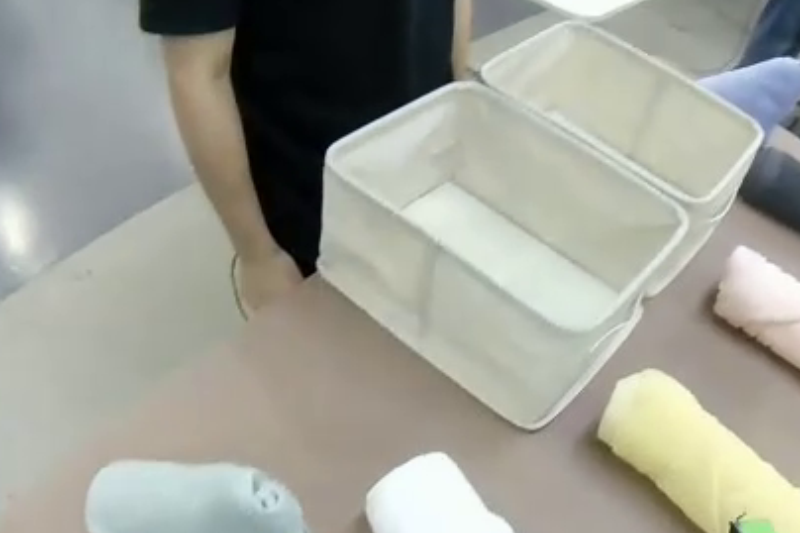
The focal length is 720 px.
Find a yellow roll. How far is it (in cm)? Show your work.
Position in the image: (658, 428)
Endpoints: (681, 510), (740, 440)
Size in pixels = √((740 − 681)² + (510 − 440)²) = 92 px
True size ≈ 7.8 cm
Depth = focal length × true size / size in pixels = 720 × 7.8 / 92 = 61.0 cm
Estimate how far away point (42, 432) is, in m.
1.435
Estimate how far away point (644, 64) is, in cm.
80.3
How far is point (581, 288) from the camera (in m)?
0.748
